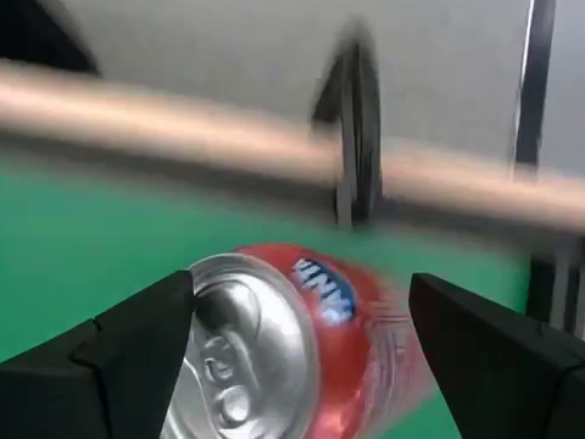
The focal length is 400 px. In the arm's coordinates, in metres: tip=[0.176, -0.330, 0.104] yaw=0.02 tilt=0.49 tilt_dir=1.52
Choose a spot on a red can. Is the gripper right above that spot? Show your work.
Red can: pixel (280, 348)
Where the gripper would land: (278, 281)
Offset right in the picture: about -0.005 m
Offset up in the picture: about -0.019 m
Picture right, in the arm's axes = (cos(yaw), sin(yaw)) = (cos(0.02), sin(0.02)) = (1.000, 0.020)
Picture up, in the arm's axes = (-sin(yaw), cos(yaw)) = (-0.020, 1.000)
Move = offset right * picture right + offset up * picture up = -0.005 * (1.000, 0.020) + (-0.019) * (-0.020, 1.000) = (-0.005, -0.019) m
Target = tip + move = (0.176, -0.330) + (-0.005, -0.019) = (0.171, -0.349) m
Distance to move = sqrt((-0.005)^2 + (-0.019)^2) = 0.01965 m
Lined up (within 0.02 m)? 0.01965 < 0.02, so yes
